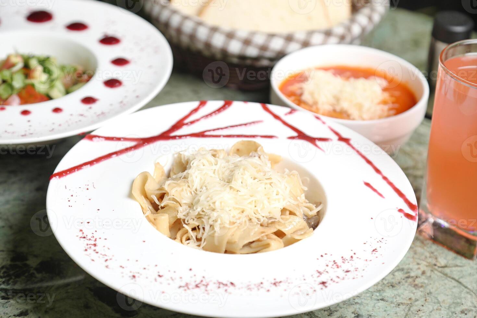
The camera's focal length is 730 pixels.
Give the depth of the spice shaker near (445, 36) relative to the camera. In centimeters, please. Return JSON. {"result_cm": 68.5}
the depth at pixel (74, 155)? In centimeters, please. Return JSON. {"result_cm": 52.0}
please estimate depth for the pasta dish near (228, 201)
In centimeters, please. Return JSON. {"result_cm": 49.6}
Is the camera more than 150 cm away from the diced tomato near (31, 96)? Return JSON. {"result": false}
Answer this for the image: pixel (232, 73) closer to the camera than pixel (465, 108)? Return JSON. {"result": false}
